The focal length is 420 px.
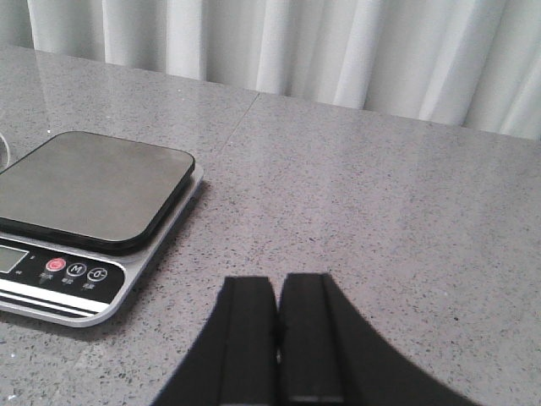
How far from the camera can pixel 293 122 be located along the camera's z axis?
1.933 feet

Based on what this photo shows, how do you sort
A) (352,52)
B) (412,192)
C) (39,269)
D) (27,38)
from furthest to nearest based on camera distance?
(27,38), (352,52), (412,192), (39,269)

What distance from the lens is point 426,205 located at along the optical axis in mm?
442

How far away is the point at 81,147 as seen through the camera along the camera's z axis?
0.384 metres

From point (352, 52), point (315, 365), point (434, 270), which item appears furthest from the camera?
point (352, 52)

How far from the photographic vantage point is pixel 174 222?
367mm

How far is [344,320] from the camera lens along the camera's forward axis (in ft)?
0.284

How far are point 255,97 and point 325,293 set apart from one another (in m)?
0.580

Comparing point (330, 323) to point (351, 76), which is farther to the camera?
point (351, 76)

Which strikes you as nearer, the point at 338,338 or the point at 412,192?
the point at 338,338

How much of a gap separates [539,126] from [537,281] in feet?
1.243

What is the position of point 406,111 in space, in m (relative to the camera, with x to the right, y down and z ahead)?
(0.222, -0.132, 0.672)

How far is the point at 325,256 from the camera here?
1.159ft

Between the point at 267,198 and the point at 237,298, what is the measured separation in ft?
1.049

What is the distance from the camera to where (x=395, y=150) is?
54.7cm

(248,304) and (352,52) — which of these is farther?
(352,52)

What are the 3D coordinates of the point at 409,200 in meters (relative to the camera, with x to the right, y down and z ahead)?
(0.151, 0.008, 0.446)

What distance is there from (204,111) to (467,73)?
1.291 feet

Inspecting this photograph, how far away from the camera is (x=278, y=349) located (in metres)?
0.084

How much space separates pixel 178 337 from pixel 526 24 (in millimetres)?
621

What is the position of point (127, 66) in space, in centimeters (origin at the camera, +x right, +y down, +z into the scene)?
(-23.6, -21.3, 70.4)

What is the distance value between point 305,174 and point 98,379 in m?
0.296

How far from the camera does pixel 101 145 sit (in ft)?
1.286
